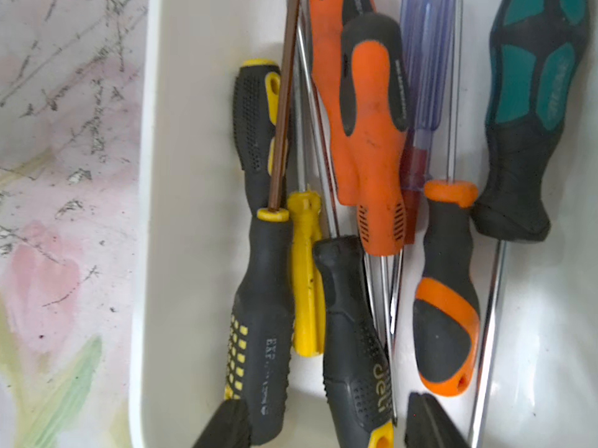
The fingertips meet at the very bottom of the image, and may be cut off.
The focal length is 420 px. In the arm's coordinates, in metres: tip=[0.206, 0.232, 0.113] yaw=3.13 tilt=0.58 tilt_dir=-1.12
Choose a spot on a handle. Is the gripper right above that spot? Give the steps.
Handle: pixel (356, 362)
Where the gripper would land: (386, 313)
Gap right in the picture: about -0.008 m
Gap up in the picture: about -0.012 m
Picture right, in the arm's axes = (cos(yaw), sin(yaw)) = (cos(3.13), sin(3.13)) = (-1.000, 0.012)
Picture up, in the arm's axes = (-sin(yaw), cos(yaw)) = (-0.012, -1.000)
Move = gap right * picture right + gap up * picture up = -0.008 * (-1.000, 0.012) + (-0.012) * (-0.012, -1.000) = (0.008, 0.012) m
Goal = tip + move = (0.206, 0.232) + (0.008, 0.012) = (0.214, 0.244) m
Length of the move = sqrt(0.008^2 + 0.012^2) = 0.014 m
Lined up (within 0.02 m)? 0.014 < 0.02, so yes
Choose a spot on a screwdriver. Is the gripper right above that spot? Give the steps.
Screwdriver: pixel (542, 20)
Where the gripper would land: (386, 313)
Gap right in the picture: about 0.059 m
Gap up in the picture: about 0.107 m
Picture right, in the arm's axes = (cos(yaw), sin(yaw)) = (cos(3.13), sin(3.13)) = (-1.000, 0.012)
Picture up, in the arm's axes = (-sin(yaw), cos(yaw)) = (-0.012, -1.000)
Move = gap right * picture right + gap up * picture up = 0.059 * (-1.000, 0.012) + 0.107 * (-0.012, -1.000) = (-0.060, -0.106) m
Goal = tip + move = (0.206, 0.232) + (-0.060, -0.106) = (0.146, 0.126) m
Length of the move = sqrt((-0.060)^2 + (-0.106)^2) = 0.122 m
Lined up (within 0.02 m)? 0.122 >= 0.02, so no
